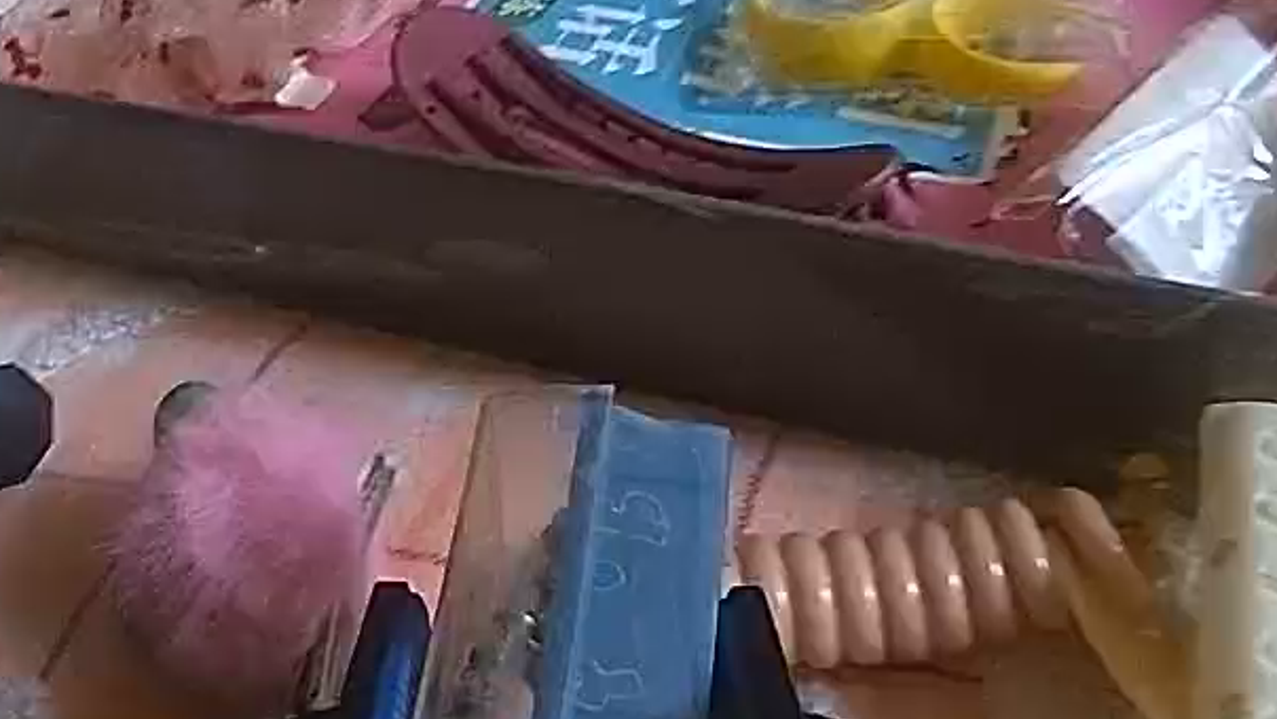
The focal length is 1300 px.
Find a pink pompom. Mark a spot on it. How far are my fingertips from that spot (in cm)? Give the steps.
Where the fingertips would meet: pixel (576, 663), depth: about 12.9 cm
Pink pompom: pixel (242, 544), depth: about 14.3 cm
Forward = object depth - fingertip depth = 14.3 - 12.9 = 1.4 cm
Right of the fingertips: about -3.8 cm
Down from the fingertips: about -0.9 cm
Total distance = sqrt(forward^2 + right^2 + down^2) = sqrt(1.4^2 + (-3.8)^2 + (-0.9)^2) = 4.1 cm
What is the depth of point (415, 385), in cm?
19.9
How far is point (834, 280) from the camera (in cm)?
16.6
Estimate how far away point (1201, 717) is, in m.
0.119
